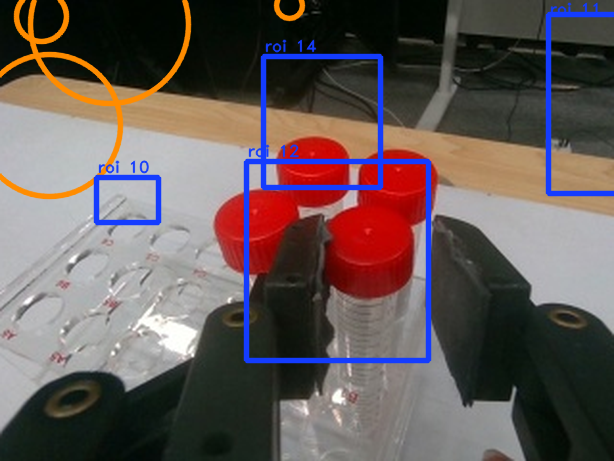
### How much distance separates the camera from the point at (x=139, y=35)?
142 cm

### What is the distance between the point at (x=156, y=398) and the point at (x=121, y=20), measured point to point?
158 cm

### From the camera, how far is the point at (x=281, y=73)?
159 cm

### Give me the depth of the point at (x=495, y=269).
7 cm

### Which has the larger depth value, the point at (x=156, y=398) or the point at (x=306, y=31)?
the point at (x=306, y=31)

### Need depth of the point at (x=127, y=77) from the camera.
147 cm

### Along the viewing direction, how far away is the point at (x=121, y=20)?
137 cm

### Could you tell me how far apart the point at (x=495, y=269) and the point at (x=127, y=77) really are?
163 cm

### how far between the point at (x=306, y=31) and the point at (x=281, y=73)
25 cm

